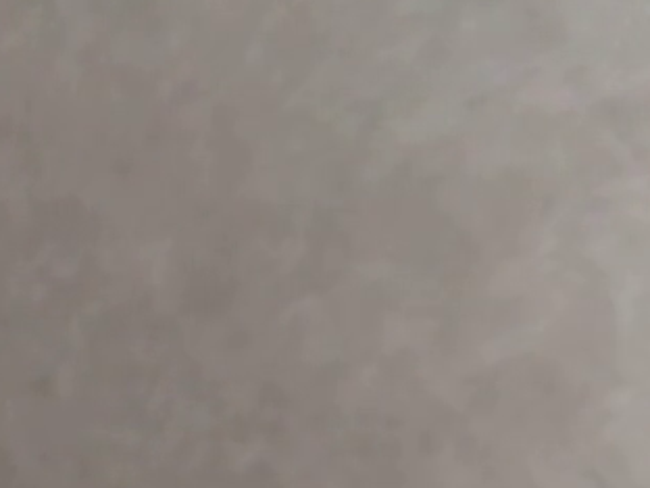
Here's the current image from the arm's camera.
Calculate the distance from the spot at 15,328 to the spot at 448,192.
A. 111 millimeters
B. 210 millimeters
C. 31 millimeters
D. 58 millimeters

D. 58 millimeters

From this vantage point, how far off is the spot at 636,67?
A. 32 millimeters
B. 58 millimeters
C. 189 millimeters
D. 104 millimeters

C. 189 millimeters

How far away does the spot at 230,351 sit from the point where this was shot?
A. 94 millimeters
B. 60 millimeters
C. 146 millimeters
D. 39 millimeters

C. 146 millimeters

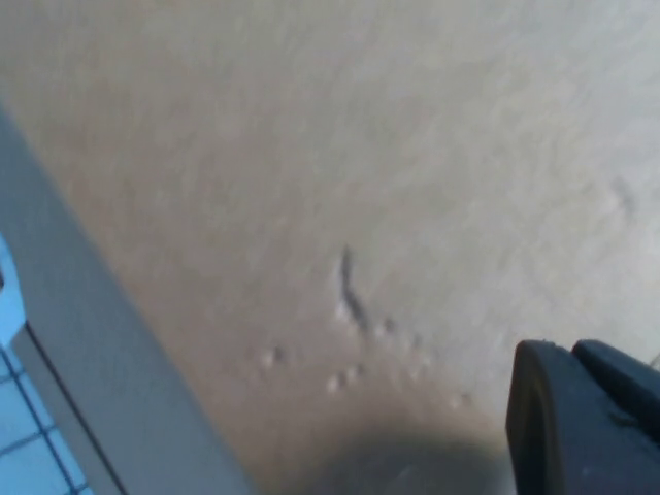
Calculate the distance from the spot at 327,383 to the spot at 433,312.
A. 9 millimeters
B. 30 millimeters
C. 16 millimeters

B. 30 millimeters

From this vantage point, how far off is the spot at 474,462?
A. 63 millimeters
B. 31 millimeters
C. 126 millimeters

C. 126 millimeters

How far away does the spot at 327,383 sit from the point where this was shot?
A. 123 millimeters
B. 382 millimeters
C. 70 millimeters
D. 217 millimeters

A. 123 millimeters

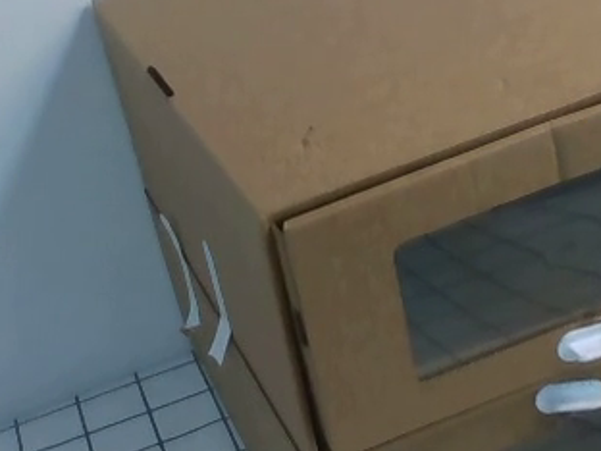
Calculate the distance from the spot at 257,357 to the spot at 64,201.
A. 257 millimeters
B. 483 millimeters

A. 257 millimeters

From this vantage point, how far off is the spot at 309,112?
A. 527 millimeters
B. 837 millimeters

A. 527 millimeters

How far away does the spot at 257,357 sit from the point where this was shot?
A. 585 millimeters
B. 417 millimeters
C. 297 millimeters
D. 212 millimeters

A. 585 millimeters

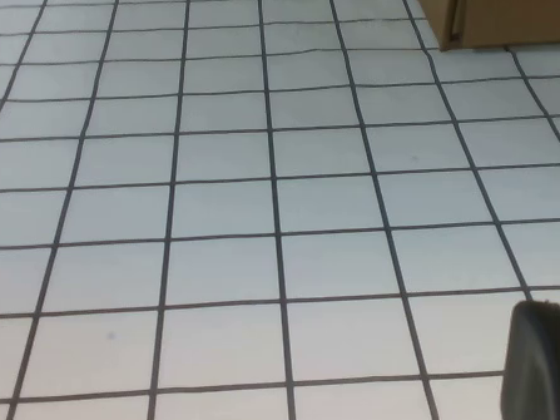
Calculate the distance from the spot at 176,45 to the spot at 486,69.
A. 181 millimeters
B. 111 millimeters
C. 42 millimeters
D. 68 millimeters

A. 181 millimeters

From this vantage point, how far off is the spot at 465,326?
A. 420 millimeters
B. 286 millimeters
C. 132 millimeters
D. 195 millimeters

B. 286 millimeters

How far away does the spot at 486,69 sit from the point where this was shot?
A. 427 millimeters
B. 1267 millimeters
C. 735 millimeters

A. 427 millimeters

